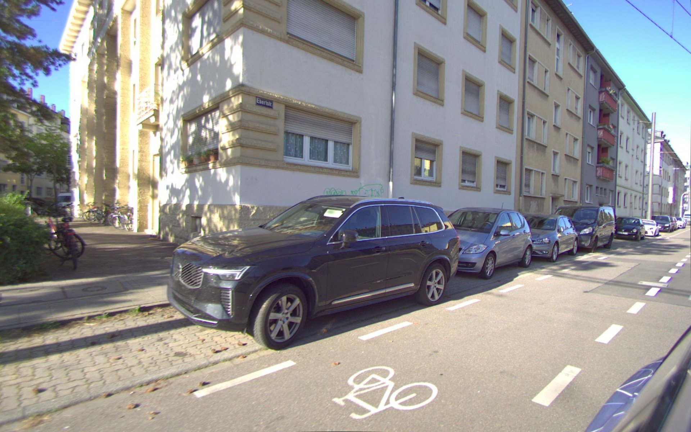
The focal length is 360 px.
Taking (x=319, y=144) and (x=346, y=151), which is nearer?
(x=319, y=144)

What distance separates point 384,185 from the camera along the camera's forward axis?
11980 millimetres

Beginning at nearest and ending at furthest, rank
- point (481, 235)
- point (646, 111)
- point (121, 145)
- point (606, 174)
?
point (481, 235), point (121, 145), point (606, 174), point (646, 111)

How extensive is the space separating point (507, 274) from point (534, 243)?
3.14 meters

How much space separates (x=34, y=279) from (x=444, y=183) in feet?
42.2

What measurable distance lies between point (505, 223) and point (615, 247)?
11.0m

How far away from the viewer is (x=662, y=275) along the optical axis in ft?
28.6

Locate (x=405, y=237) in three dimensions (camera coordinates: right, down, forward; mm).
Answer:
(972, 372, 5411)

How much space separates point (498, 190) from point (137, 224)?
16.8m

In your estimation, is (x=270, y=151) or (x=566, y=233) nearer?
(x=270, y=151)

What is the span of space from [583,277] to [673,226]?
37.5m

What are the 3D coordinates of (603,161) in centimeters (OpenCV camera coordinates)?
(2246, -420, 3061)

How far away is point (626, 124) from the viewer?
1513 inches

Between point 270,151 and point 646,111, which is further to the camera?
point 646,111

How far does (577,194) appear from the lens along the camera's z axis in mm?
27714

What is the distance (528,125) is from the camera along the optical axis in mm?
20830

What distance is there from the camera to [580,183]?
1087 inches

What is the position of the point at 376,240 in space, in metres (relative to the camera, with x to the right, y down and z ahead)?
(0.49, 0.38, 4.90)

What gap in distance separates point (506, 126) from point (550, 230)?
8374mm

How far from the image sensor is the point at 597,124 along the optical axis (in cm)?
3000

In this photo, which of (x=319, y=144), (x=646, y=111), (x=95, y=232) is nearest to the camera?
(x=319, y=144)

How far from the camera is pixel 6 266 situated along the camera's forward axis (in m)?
5.68

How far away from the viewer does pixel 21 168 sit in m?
48.9
